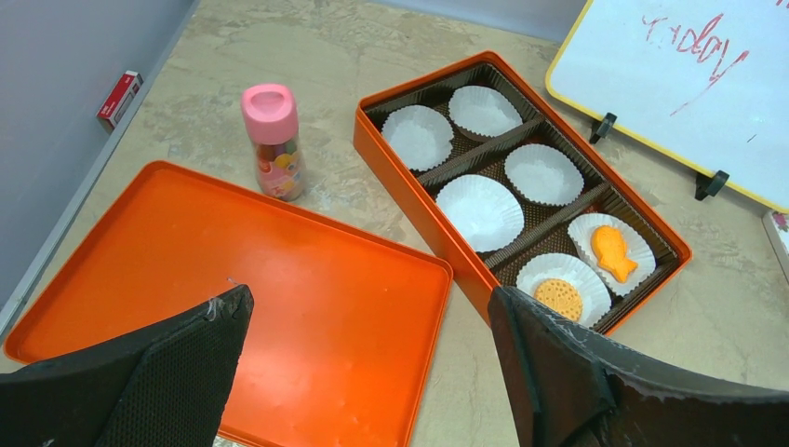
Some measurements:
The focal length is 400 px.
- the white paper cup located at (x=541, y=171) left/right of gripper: Right.
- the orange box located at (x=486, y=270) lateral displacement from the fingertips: 3.2in to the right.
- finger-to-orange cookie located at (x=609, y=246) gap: 14.0in.
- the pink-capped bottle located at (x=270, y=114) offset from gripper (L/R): 3.6in to the left.
